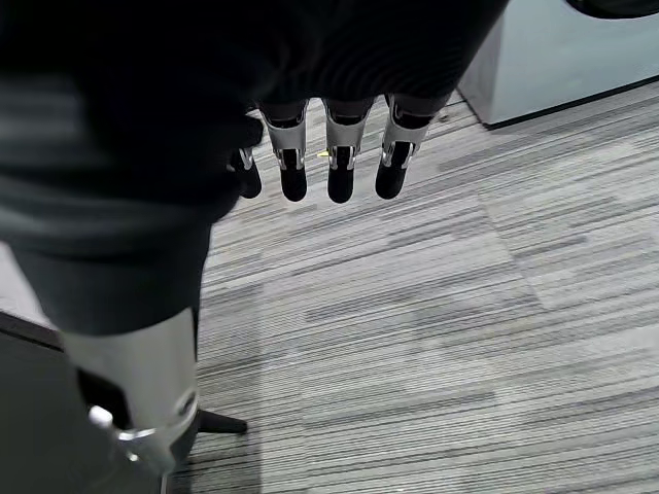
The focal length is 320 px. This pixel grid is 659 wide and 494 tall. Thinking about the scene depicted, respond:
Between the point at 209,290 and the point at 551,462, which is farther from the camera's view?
the point at 209,290

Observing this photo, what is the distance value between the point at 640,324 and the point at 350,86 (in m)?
0.668

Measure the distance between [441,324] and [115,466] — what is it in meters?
0.517

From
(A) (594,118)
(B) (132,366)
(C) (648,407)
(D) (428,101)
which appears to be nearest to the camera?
(B) (132,366)

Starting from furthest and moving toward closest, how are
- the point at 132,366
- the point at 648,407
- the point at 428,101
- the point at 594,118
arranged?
the point at 594,118 → the point at 648,407 → the point at 428,101 → the point at 132,366

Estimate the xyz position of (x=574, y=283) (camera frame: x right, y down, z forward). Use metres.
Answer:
(0.449, 0.035, 0.561)

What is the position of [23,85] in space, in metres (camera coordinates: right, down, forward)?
(-0.036, -0.022, 0.040)

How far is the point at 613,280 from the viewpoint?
545mm

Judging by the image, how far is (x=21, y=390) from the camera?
9.98 inches

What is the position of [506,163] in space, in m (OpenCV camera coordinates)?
(0.432, -0.226, 0.732)

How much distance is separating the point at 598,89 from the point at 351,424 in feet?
3.047

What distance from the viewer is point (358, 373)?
0.598 m

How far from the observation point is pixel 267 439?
23.15 inches

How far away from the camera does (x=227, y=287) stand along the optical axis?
79.9cm

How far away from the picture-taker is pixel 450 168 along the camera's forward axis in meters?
0.773

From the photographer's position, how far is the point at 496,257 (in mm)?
628

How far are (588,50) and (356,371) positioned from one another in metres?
0.822

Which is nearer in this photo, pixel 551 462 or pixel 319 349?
pixel 551 462

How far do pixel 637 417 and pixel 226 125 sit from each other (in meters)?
0.653

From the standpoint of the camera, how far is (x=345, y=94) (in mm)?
79

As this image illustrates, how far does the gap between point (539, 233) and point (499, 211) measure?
84 mm

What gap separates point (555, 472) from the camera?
1.463 feet

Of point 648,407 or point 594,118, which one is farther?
point 594,118
